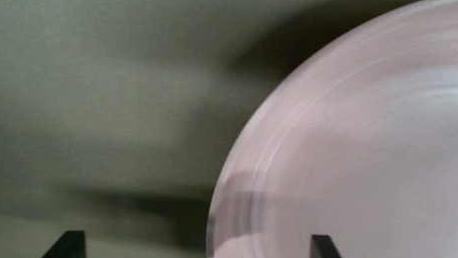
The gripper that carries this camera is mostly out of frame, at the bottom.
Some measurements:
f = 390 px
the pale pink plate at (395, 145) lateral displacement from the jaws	right: 83 mm
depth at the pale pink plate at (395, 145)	162 mm
